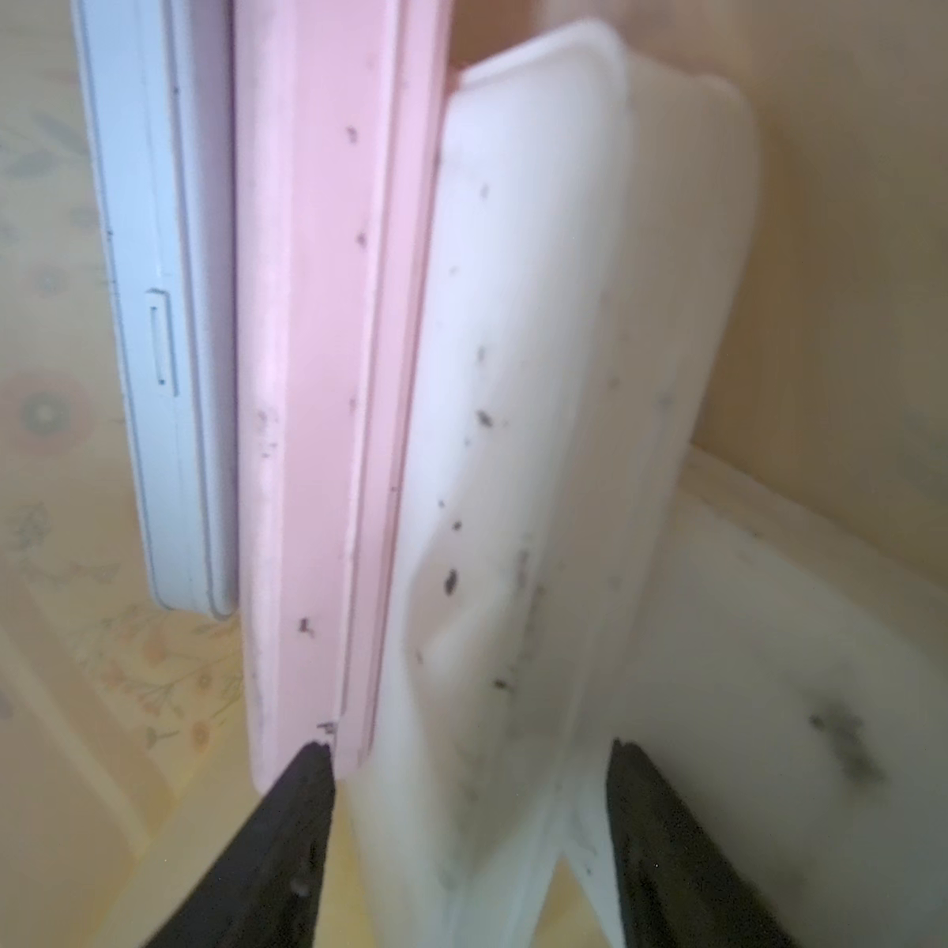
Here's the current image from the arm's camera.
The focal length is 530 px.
fingertip-to-blue-grey case seen at (174,329) distance (millimetres) = 112
TCP vertical move in camera frame for the pink case seen at (323,329) = up
the pink case seen at (323,329) L/R of the jaws = left
fingertips to the pink case seen at (323,329) along approach axis (millimetres) = 34
